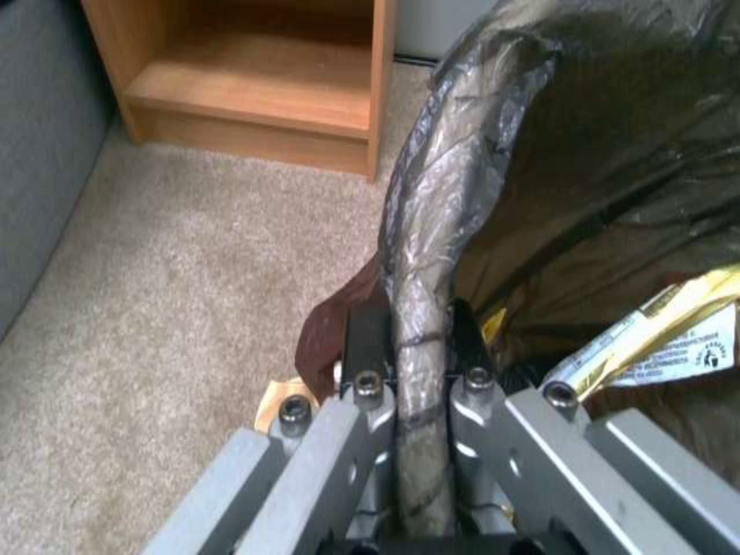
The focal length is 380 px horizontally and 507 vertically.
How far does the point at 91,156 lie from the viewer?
1.865 feet

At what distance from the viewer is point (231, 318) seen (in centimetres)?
46.3

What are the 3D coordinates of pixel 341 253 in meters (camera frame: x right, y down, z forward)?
(-0.038, -0.028, 0.527)

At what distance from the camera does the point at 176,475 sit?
1.210ft

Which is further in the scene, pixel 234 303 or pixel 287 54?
pixel 287 54

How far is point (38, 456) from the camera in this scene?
367 mm

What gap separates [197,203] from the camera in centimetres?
55.9

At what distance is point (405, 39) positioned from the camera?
0.77m

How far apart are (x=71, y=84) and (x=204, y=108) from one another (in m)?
0.18

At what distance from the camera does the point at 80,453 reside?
0.37 metres

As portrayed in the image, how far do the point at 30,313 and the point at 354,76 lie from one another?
0.51 metres

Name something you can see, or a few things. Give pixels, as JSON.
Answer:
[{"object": "bin", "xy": [586, 139]}]

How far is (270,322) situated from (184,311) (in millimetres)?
107

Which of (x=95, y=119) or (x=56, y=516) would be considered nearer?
(x=56, y=516)

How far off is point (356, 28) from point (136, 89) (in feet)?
1.29

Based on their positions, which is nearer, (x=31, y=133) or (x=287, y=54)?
(x=31, y=133)

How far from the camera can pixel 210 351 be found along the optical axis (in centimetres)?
43.9

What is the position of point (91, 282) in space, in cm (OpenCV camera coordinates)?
(-35.3, 0.2, 47.5)
